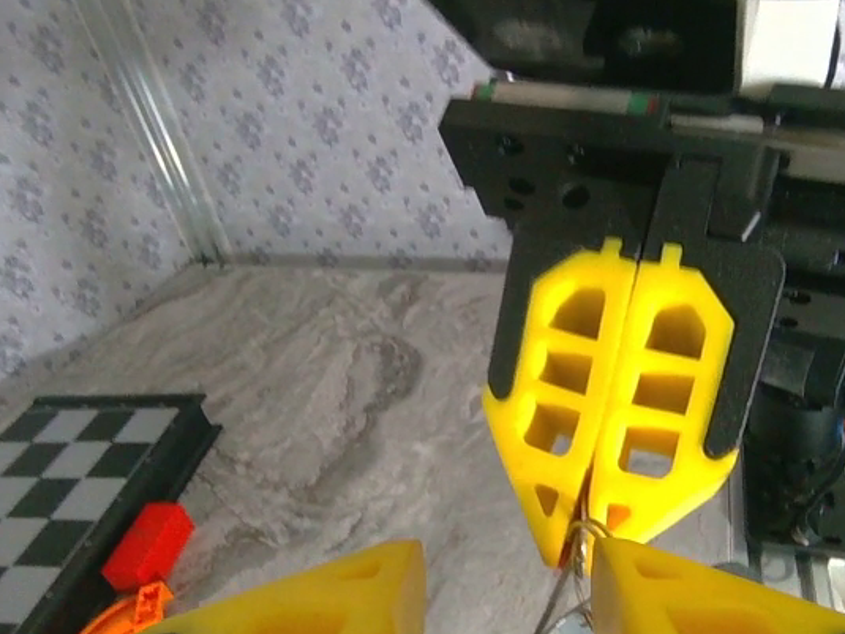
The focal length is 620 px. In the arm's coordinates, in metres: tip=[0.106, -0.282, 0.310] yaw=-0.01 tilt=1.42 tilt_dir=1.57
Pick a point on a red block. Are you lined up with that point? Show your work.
Red block: at (144, 558)
Where the gripper would land if lowered vertically: below the picture
Offset right in the picture ≈ -0.288 m
Offset up in the picture ≈ 0.214 m
Picture right, in the arm's axes = (cos(yaw), sin(yaw)) = (cos(-0.01), sin(-0.01)) = (1.000, -0.010)
Picture up, in the arm's axes = (-sin(yaw), cos(yaw)) = (0.010, 1.000)
Move = offset right · picture right + offset up · picture up = -0.288 · (1.000, -0.010) + 0.214 · (0.010, 1.000) = (-0.286, 0.217) m
Goal = tip + move = (0.106, -0.282) + (-0.286, 0.217) = (-0.180, -0.065) m
Distance to move = √((-0.286)² + 0.217²) = 0.359 m
Lined up (within 0.02 m)? 0.359 ≥ 0.02, so no
